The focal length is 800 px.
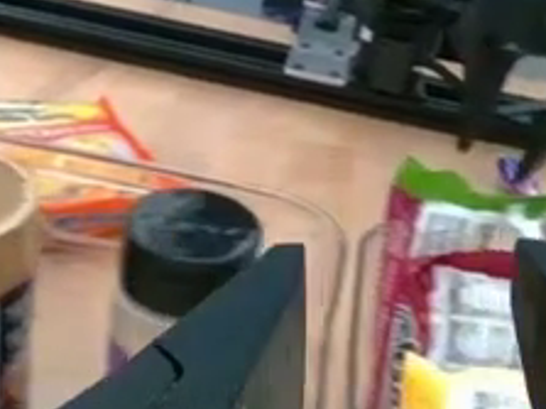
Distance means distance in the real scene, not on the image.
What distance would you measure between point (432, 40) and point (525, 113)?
96 mm

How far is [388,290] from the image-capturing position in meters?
0.279

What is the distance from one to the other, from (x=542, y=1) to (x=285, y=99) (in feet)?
0.904

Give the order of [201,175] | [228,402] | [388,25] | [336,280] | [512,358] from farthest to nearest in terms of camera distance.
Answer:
[388,25] → [201,175] → [336,280] → [512,358] → [228,402]

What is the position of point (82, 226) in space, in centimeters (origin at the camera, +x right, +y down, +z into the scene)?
(-9.8, 1.0, 42.3)

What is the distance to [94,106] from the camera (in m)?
0.493

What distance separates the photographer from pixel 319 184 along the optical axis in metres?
0.527

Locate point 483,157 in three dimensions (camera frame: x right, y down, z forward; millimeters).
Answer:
(162, -36, 599)

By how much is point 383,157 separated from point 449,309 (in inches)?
12.71

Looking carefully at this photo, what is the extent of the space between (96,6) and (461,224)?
1.663ft

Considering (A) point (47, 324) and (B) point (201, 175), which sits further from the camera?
(B) point (201, 175)

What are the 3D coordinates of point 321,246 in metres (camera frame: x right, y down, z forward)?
(0.029, 0.023, 0.465)

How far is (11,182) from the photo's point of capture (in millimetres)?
263

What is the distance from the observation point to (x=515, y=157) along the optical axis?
0.613 m

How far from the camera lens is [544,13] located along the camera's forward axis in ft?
1.285

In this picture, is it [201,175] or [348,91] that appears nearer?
[201,175]

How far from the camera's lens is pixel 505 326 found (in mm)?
249

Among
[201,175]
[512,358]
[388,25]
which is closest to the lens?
[512,358]

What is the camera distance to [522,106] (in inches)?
24.48

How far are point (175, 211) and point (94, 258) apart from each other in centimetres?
17.5

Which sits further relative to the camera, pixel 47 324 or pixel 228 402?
pixel 47 324

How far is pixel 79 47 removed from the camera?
64.0 centimetres
